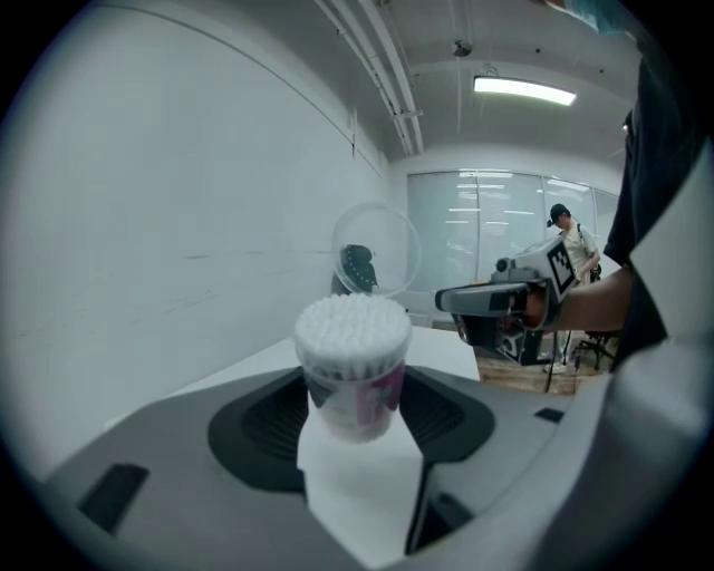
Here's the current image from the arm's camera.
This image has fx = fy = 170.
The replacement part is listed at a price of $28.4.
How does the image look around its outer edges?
The corners are black and the outer edges look dark and blurry, as with a fisheye lens.
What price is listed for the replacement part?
The replacement part is listed at $28.4.
camera to the point at (334, 274) distance pls
4.2 ft
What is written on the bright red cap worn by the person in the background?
The cap is black, not red.
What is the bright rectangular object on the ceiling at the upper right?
A ceiling light
Is it the case that the point at (449, 277) is closer to the camera than the cotton swab container located at (353, 363)? Yes or no?
No
Give an estimate of the distance between the cotton swab container located at (353, 363) and the point at (434, 214).
9.1 ft
